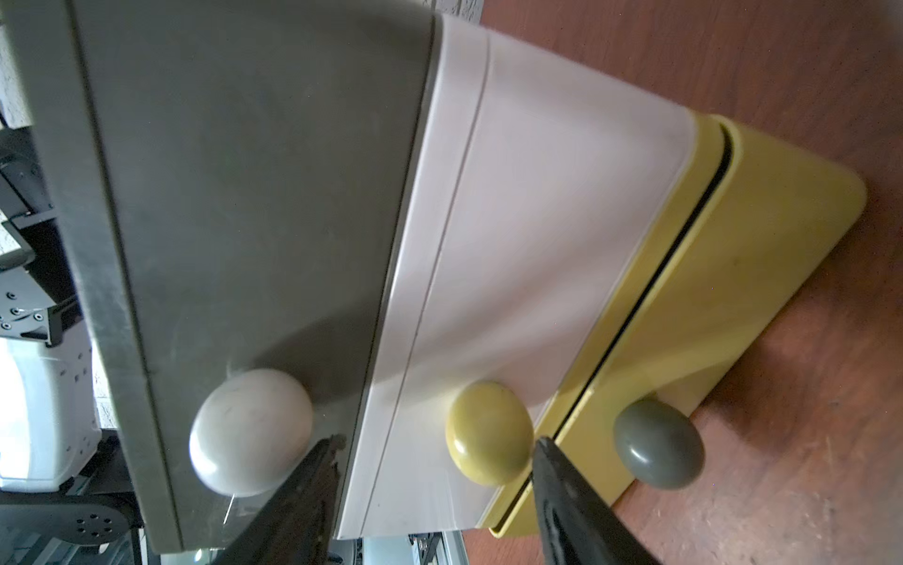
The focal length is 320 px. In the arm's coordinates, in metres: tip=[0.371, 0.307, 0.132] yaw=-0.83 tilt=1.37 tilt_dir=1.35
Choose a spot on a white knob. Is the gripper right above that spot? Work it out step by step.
White knob: at (249, 431)
Where the gripper would land: (624, 458)
Offset right in the picture ≈ 0.012 m (measured parallel to the ground, though from here the point appears left of the landing spot)
Offset up in the picture ≈ 0.005 m
Picture right, in the arm's axes = (cos(yaw), sin(yaw)) = (cos(-0.83), sin(-0.83)) = (0.675, -0.738)
Picture up, in the arm's axes = (-sin(yaw), cos(yaw)) = (0.738, 0.675)
Move = offset right × picture right + offset up × picture up = 0.012 × (0.675, -0.738) + 0.005 × (0.738, 0.675) = (0.012, -0.005) m
Goal = tip + move = (0.371, 0.307) + (0.012, -0.005) = (0.383, 0.302) m
Distance to move = √(0.012² + (-0.005)²) = 0.013 m
Lined up (within 0.02 m)? 0.013 < 0.02, so yes
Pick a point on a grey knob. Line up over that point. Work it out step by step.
Grey knob: at (657, 442)
Where the gripper would land: (624, 458)
Offset right in the picture ≈ 0.011 m
Offset up in the picture ≈ 0.005 m
Picture right, in the arm's axes = (cos(yaw), sin(yaw)) = (cos(-0.83), sin(-0.83)) = (0.675, -0.738)
Picture up, in the arm's axes = (-sin(yaw), cos(yaw)) = (0.738, 0.675)
Move = offset right × picture right + offset up × picture up = 0.011 × (0.675, -0.738) + 0.005 × (0.738, 0.675) = (0.011, -0.005) m
Goal = tip + move = (0.371, 0.307) + (0.011, -0.005) = (0.382, 0.302) m
Distance to move = √(0.011² + (-0.005)²) = 0.012 m
Lined up before the move (within 0.02 m)? 0.012 < 0.02, so yes
